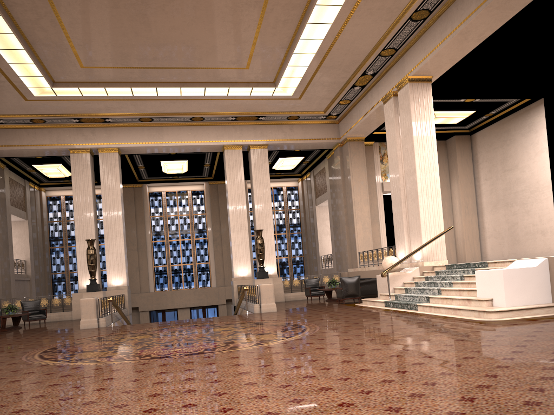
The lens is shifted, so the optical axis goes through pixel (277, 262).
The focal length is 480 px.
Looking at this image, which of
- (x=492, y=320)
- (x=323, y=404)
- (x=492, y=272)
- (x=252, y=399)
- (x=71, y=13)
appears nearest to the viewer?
(x=323, y=404)

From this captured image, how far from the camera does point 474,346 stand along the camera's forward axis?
18.3 ft

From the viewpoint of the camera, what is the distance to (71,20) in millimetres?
11331

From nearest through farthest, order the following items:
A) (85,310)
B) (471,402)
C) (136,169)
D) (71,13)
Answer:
(471,402)
(71,13)
(85,310)
(136,169)

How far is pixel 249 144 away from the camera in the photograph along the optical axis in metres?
19.0

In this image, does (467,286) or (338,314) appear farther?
(338,314)

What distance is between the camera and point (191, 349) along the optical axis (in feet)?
23.6

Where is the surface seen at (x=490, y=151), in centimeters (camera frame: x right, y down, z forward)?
(854, -445, 1907)

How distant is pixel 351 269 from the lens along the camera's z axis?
19125 mm

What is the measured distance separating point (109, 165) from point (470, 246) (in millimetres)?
14898

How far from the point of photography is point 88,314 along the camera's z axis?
1270 centimetres

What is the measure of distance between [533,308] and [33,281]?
2100 cm

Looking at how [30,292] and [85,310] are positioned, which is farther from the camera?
[30,292]

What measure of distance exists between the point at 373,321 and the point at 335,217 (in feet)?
42.0

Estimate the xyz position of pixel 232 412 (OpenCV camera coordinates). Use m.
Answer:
(-0.33, 1.12, 3.57)

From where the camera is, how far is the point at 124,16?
1132 centimetres

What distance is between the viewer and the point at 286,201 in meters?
26.8

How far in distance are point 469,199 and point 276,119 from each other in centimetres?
875

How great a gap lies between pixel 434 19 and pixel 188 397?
38.6 ft

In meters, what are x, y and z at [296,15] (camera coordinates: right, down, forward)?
(0.49, -6.14, 11.87)

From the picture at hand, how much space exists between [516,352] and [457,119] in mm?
14782

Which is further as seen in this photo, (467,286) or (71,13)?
(71,13)

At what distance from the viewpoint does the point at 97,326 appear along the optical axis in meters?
12.7
